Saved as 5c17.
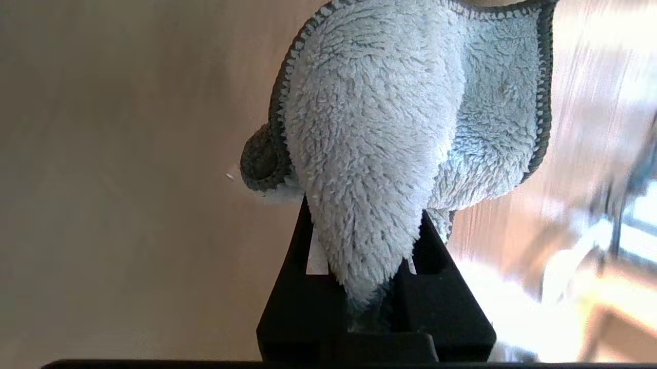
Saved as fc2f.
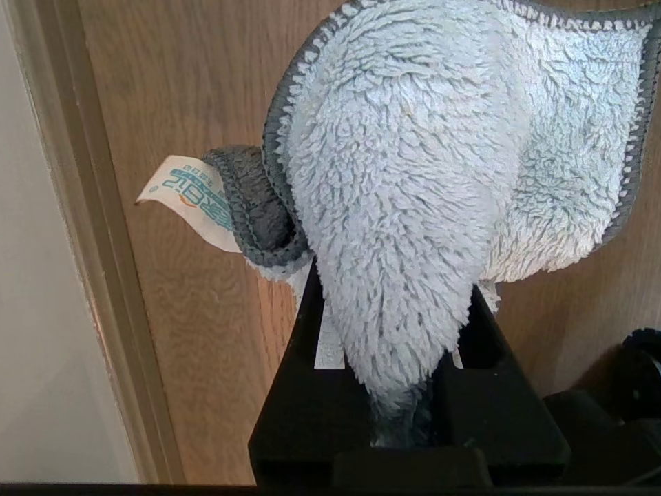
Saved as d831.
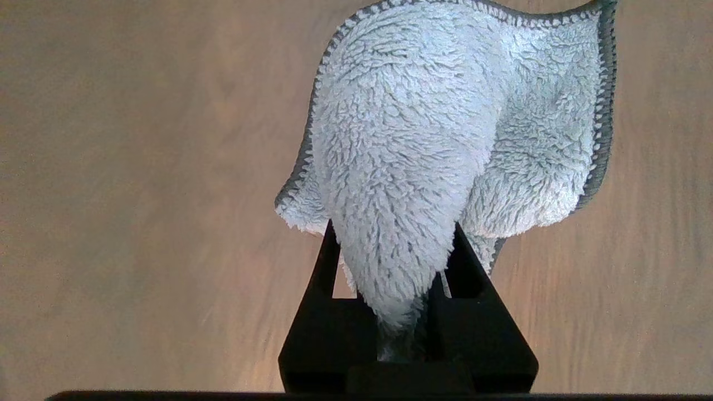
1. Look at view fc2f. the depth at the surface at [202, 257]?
46.0 cm
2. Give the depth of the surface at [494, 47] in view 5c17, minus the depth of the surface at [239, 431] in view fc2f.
-42.9 cm
